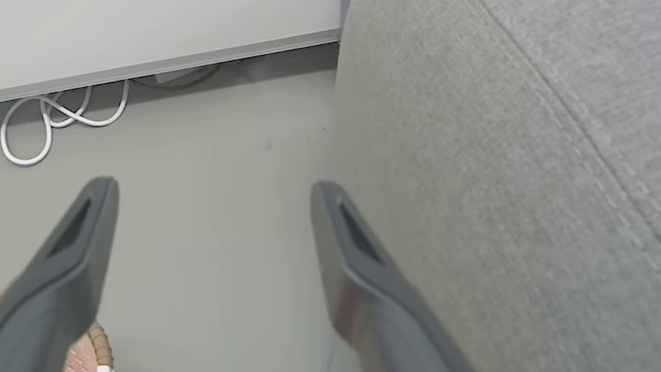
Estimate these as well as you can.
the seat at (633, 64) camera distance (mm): 180
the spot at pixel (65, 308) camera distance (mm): 71
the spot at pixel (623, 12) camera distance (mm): 194
